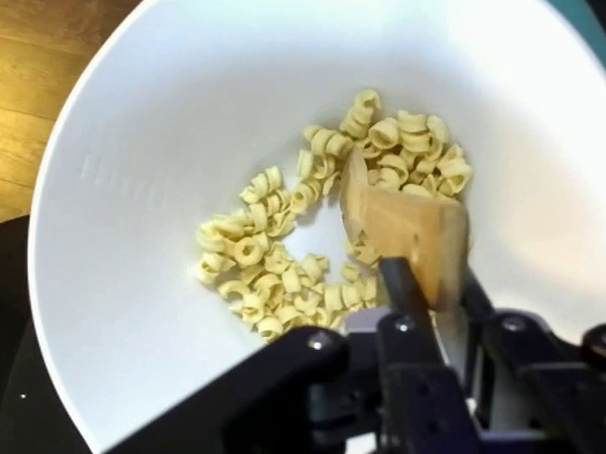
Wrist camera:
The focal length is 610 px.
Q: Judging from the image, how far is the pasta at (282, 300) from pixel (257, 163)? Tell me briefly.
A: Estimated: 0.095 metres.
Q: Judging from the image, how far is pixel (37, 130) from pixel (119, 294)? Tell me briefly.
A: Estimated: 1.116 metres.
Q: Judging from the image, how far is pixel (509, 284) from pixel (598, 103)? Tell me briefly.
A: Estimated: 0.104 metres.
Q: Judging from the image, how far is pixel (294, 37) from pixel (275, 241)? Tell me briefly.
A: Estimated: 0.137 metres.
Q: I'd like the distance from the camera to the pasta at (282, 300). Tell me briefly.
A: About 0.395 metres from the camera.
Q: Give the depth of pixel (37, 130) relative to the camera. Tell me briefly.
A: About 1.323 metres from the camera.
